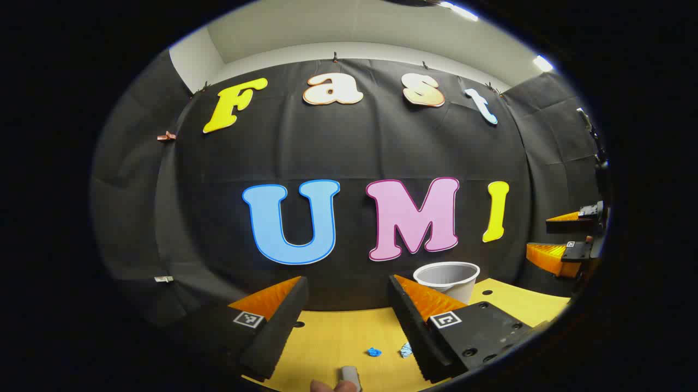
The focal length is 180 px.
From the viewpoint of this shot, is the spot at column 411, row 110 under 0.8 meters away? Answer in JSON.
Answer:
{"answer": true}
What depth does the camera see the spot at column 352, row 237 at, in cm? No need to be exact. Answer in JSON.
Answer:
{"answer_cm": 52}
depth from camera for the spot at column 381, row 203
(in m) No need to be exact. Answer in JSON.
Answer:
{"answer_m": 0.53}
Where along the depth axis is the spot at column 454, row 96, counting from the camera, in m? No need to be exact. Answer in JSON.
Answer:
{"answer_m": 0.58}
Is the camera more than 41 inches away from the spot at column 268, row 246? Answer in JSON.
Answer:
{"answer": false}
